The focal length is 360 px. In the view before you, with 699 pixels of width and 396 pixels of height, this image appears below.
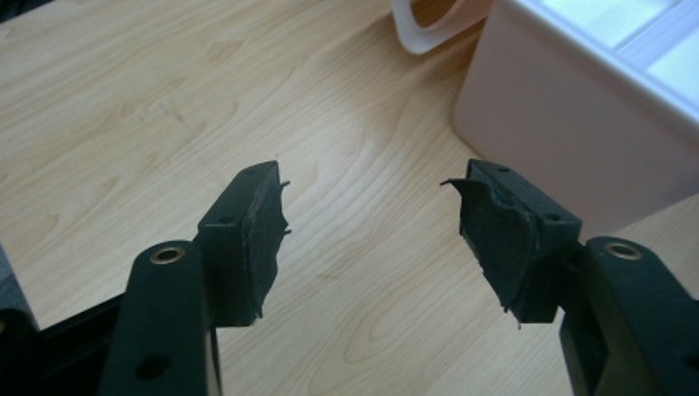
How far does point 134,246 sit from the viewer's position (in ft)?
0.855

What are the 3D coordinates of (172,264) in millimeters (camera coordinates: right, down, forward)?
(-35, 13, 70)

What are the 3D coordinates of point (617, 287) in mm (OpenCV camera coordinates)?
(46, 15, 61)

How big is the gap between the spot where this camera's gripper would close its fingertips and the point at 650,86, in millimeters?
148

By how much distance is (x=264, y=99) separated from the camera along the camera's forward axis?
318mm

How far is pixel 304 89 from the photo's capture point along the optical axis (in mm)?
323

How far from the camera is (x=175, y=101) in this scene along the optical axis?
12.48 inches

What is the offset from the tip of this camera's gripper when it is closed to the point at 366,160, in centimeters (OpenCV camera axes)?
(0.9, -2.6, 18.3)

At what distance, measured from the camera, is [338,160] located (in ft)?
0.953

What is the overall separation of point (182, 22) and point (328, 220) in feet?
0.882

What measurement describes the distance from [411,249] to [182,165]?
0.193 metres

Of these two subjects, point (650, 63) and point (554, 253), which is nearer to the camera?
point (554, 253)

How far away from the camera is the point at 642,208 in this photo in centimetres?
19.9

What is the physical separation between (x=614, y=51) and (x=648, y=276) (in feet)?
0.495

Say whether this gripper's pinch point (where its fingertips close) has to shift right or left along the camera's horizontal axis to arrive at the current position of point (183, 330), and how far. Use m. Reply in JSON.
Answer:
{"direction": "left", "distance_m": 0.031}

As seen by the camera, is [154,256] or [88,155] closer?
[154,256]

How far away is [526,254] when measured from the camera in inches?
3.10

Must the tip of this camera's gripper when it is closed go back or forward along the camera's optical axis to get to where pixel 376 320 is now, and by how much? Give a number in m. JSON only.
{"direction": "forward", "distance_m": 0.131}

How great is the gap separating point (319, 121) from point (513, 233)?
0.804ft

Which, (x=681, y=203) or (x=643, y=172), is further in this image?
(x=681, y=203)

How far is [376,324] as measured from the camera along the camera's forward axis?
0.238 meters

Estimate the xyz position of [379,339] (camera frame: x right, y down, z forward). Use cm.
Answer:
(2.0, 9.2, 23.4)

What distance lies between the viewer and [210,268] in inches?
3.09

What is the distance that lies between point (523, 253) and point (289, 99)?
0.274 meters

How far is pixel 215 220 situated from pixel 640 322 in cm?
8.0

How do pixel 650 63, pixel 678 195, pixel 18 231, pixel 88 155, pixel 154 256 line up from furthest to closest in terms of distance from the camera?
1. pixel 88 155
2. pixel 18 231
3. pixel 650 63
4. pixel 678 195
5. pixel 154 256

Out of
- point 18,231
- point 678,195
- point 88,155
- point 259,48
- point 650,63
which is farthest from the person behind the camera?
point 259,48
